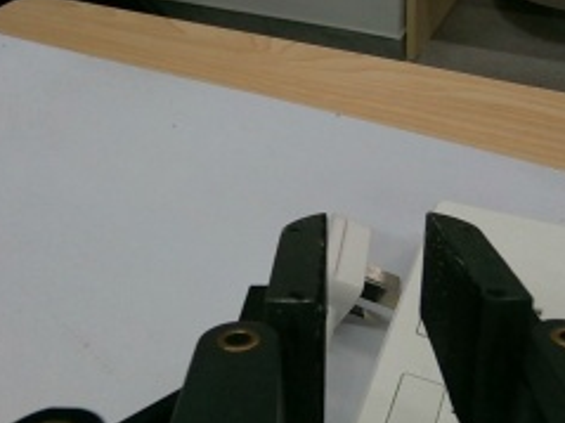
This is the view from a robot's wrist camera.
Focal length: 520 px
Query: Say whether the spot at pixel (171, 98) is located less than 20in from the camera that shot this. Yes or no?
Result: yes
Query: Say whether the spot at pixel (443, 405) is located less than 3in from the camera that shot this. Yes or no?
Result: no
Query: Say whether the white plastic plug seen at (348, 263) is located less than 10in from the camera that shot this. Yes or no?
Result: yes
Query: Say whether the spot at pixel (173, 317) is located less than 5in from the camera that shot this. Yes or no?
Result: no
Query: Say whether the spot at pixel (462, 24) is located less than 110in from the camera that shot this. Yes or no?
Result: yes
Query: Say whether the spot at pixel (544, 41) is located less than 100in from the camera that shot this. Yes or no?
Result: yes
